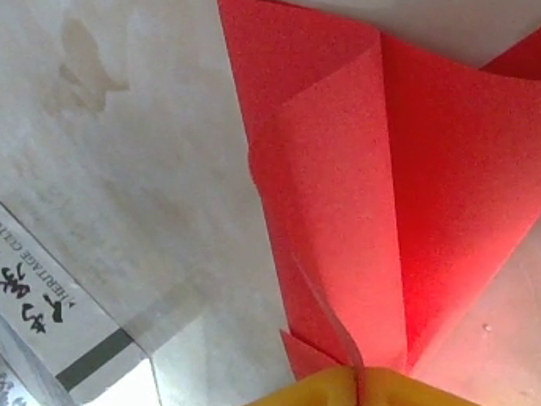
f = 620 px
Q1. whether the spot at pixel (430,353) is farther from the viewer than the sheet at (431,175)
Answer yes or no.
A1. Yes.

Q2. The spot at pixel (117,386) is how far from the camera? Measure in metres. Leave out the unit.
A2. 0.340

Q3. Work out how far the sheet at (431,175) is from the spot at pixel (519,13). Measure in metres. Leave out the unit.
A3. 0.029

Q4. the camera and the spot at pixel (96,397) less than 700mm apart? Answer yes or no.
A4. Yes.

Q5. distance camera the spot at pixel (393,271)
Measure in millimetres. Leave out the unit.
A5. 111

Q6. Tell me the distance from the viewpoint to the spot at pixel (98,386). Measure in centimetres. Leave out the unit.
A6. 33.5

